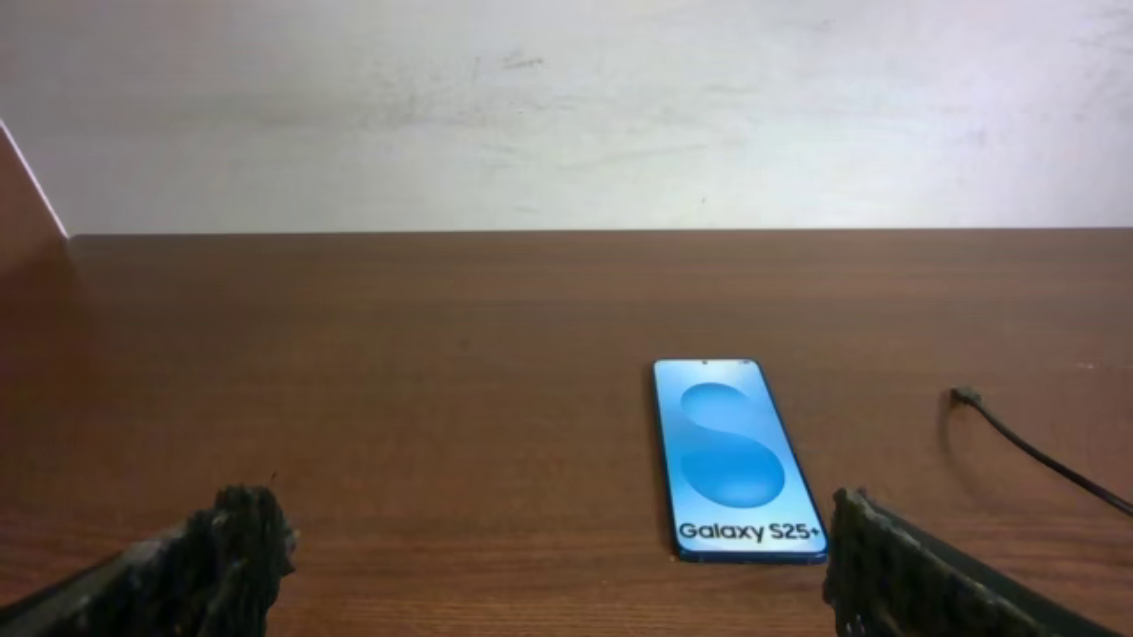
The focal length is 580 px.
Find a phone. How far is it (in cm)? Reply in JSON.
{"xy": [740, 503], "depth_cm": 30.0}
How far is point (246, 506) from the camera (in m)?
0.085
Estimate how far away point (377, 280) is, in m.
0.535
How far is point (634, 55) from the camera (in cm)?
53.3
